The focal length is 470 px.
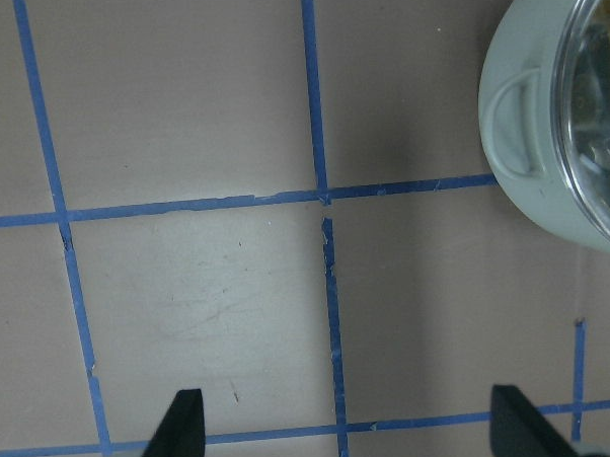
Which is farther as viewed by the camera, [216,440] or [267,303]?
[216,440]

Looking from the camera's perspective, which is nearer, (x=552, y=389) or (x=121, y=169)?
(x=121, y=169)

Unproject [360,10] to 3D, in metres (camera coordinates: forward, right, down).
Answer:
(0.395, 0.046, -0.183)

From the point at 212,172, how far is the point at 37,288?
0.656ft

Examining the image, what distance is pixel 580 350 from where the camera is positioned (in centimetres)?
46.1

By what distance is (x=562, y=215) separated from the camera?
321 mm

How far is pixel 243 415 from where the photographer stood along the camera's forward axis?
472mm

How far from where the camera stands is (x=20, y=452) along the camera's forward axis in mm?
478

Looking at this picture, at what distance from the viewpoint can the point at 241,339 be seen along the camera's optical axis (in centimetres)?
45.5

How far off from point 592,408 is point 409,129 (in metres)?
0.342

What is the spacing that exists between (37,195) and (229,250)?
17.9cm

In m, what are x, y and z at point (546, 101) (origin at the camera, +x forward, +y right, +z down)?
(0.285, 0.147, -0.077)

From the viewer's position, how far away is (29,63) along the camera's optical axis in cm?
40.1

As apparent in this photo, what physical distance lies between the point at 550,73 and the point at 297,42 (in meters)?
0.205

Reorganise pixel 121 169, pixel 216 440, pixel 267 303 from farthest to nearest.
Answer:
pixel 216 440 → pixel 267 303 → pixel 121 169

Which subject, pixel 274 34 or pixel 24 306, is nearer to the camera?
pixel 274 34

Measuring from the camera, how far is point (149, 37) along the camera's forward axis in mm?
398

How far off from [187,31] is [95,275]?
0.235 metres

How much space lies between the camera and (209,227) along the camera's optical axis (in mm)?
432

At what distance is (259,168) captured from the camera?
42.2 centimetres

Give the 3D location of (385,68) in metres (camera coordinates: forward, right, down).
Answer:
(0.405, 0.069, -0.138)

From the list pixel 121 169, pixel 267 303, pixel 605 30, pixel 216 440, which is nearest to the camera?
pixel 605 30

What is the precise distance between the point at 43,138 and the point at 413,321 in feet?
1.240
